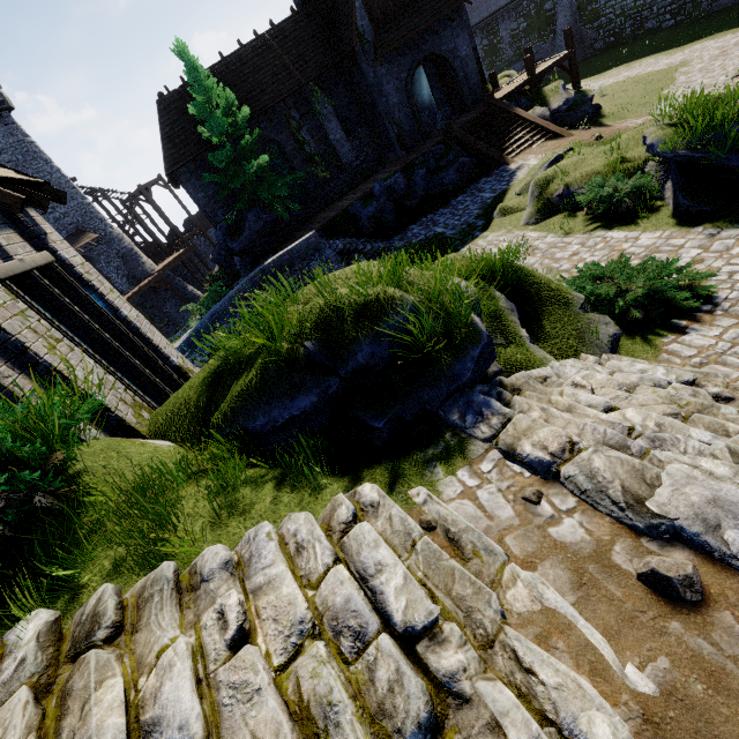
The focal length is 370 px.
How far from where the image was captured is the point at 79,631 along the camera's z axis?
2477 millimetres

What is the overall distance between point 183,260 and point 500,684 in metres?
41.1

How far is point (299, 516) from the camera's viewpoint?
3.36 metres

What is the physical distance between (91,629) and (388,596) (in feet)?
6.44

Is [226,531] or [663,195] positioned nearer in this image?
[226,531]

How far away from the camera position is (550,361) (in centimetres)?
553

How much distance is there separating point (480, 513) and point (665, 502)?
1335mm

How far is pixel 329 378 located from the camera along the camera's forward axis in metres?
4.56

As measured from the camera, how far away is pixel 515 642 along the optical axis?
224cm

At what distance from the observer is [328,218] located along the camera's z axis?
19.7 metres

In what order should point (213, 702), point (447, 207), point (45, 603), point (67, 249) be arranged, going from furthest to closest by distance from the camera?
point (447, 207) > point (67, 249) > point (45, 603) > point (213, 702)

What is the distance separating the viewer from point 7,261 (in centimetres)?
602

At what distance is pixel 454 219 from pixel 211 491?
52.0ft

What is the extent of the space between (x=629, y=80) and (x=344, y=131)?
19838 millimetres

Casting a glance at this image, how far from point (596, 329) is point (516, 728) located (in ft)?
18.4

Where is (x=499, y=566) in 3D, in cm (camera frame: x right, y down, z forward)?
(98, 149, 280)

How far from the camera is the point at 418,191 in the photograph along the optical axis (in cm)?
1917

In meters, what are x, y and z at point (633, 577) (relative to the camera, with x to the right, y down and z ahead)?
(1.77, 1.40, 2.47)

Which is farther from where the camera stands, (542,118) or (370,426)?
(542,118)

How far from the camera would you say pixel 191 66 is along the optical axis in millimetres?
17422

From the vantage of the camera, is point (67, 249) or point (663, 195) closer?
point (67, 249)

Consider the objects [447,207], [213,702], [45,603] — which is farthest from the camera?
[447,207]

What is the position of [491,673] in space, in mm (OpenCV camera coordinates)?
(712, 1777, 2158)
